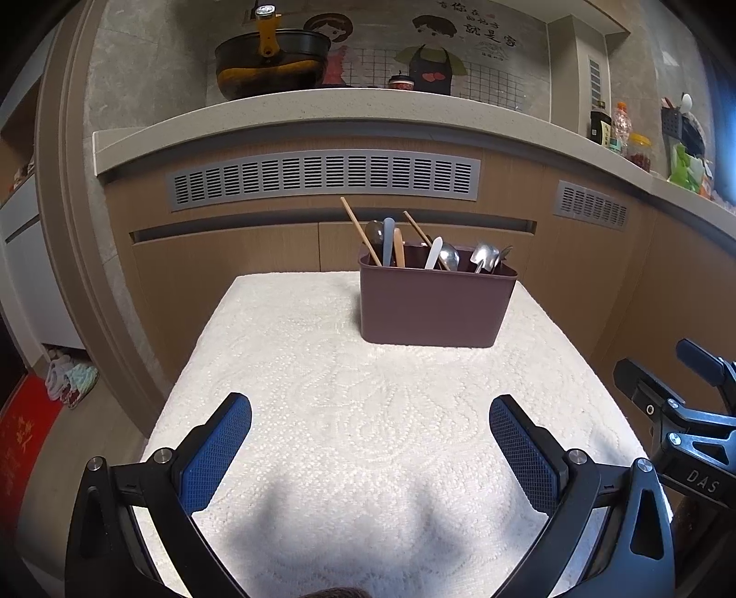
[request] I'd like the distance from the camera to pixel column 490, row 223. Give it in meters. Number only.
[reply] 0.51
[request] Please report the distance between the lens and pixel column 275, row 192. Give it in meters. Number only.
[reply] 0.45
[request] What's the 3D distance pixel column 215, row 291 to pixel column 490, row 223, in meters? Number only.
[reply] 0.59
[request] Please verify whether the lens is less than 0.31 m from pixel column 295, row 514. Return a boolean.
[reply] True
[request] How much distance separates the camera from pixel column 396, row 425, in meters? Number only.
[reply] 0.25
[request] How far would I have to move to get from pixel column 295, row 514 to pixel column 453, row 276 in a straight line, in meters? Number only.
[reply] 0.27
